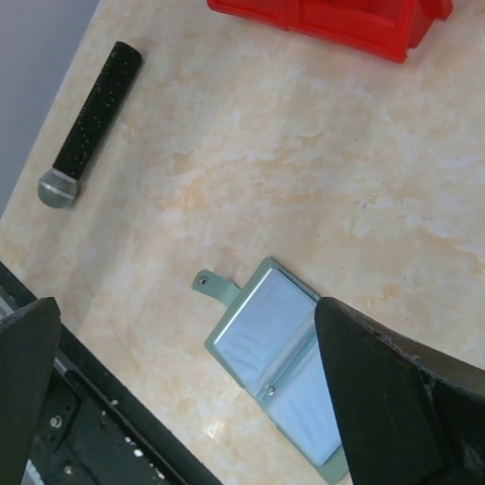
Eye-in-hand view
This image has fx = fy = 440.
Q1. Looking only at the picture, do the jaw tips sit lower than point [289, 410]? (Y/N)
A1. N

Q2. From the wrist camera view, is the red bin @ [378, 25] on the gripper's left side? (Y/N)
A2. N

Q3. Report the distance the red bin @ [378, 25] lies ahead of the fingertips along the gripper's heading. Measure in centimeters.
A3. 27.0

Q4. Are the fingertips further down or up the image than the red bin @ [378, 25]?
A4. down

